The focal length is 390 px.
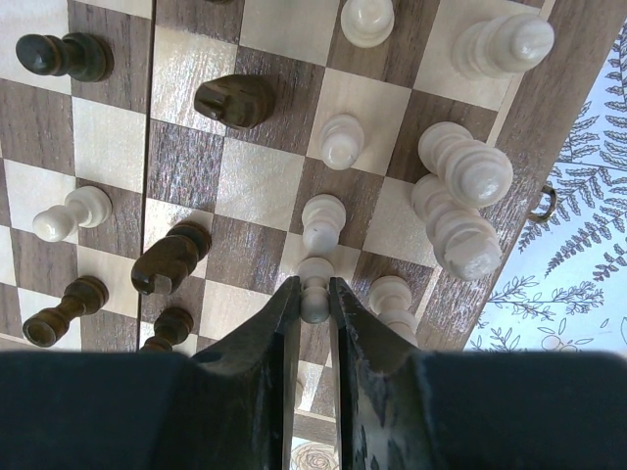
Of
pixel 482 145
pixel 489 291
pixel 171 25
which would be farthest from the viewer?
pixel 489 291

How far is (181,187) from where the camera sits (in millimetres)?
148

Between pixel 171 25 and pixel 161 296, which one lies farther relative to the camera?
pixel 161 296

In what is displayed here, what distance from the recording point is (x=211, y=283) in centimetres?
16.4

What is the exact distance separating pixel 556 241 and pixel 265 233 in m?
0.128

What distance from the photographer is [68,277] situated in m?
0.170

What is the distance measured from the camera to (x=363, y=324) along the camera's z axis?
0.097 meters

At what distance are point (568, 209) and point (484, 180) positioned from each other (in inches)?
3.93

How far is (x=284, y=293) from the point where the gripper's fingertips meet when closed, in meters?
0.025

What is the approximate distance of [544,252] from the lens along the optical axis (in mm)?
171

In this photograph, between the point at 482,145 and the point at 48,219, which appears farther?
the point at 48,219

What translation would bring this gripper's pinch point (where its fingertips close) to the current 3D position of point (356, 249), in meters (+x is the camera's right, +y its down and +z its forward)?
(0.017, -0.015, 0.003)

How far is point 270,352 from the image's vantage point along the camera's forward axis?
0.079 metres

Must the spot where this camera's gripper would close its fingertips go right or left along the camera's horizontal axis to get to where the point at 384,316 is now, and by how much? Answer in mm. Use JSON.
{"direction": "right", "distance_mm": 25}

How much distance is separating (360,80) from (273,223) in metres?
0.061

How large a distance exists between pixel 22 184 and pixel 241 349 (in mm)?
135

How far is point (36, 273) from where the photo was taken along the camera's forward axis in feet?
0.562

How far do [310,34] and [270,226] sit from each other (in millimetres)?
69

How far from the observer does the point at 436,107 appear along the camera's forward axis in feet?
0.422

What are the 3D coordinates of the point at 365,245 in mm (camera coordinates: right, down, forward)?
(19, 2, 151)

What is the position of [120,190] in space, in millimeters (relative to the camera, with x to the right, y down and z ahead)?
(-78, -19, 151)

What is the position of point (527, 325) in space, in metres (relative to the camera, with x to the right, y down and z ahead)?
(0.103, 0.043, 0.187)

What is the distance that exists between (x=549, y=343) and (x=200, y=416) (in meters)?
0.201

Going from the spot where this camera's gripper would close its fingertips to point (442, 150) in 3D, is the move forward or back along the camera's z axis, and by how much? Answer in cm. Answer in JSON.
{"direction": "back", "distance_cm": 3.4}

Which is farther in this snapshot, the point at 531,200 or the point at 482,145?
the point at 531,200

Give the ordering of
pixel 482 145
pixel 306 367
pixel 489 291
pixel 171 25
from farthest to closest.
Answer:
pixel 306 367
pixel 489 291
pixel 171 25
pixel 482 145

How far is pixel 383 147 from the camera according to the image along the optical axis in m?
0.135
